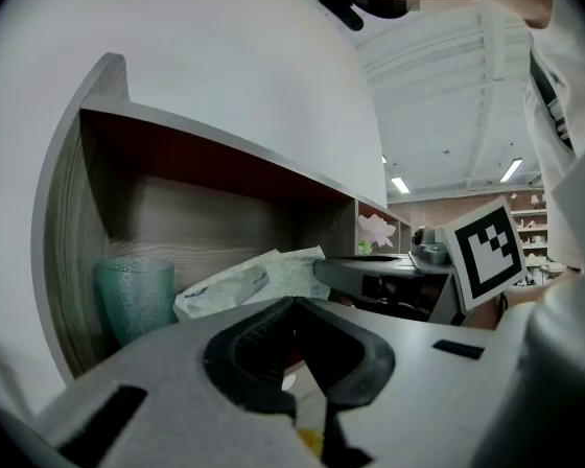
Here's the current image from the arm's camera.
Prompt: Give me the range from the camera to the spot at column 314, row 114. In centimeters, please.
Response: 35.1

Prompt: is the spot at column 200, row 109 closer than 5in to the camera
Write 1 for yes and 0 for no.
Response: 0

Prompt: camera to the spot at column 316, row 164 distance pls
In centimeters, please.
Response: 35.4

